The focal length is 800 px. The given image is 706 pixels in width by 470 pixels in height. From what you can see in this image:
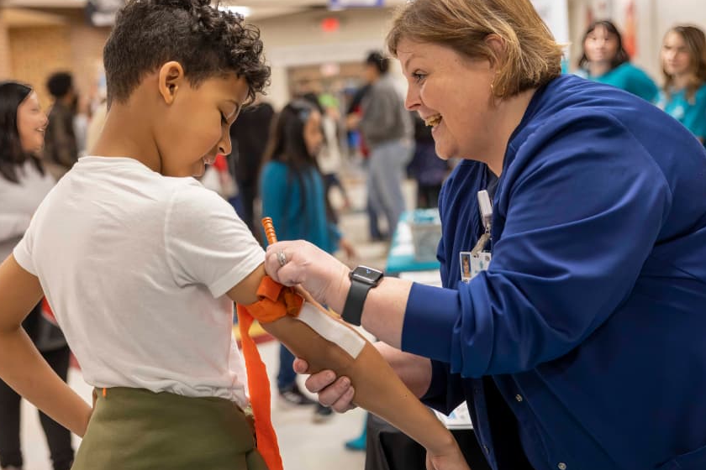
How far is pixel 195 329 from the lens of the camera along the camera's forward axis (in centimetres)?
115

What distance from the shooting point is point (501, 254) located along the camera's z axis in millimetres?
1156

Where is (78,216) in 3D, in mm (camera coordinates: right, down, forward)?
(-399, -26, 1155)

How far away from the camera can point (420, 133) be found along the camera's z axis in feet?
24.9

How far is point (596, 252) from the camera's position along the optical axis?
1.11 m

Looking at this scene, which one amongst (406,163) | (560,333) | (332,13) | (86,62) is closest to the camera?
(560,333)

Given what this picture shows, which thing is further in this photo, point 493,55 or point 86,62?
point 86,62

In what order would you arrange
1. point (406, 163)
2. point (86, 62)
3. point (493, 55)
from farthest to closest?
point (86, 62)
point (406, 163)
point (493, 55)

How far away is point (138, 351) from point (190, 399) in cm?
10

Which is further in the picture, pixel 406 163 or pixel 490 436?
pixel 406 163

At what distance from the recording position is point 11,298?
1323 mm

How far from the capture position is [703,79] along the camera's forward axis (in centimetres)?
480

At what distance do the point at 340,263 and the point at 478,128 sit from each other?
0.36m

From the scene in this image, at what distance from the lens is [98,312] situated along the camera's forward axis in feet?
3.78

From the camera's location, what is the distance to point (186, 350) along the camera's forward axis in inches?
45.4

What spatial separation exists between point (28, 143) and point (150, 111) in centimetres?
213

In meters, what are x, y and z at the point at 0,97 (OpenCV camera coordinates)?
(-1.34, -0.52, 3.00)

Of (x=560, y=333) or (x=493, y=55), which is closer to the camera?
(x=560, y=333)

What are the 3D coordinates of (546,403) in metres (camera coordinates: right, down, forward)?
(0.30, 0.26, 1.24)

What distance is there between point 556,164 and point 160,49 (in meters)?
0.60

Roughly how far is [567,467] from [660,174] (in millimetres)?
480

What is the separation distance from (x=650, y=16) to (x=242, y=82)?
10416mm

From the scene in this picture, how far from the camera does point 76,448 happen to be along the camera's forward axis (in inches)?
144
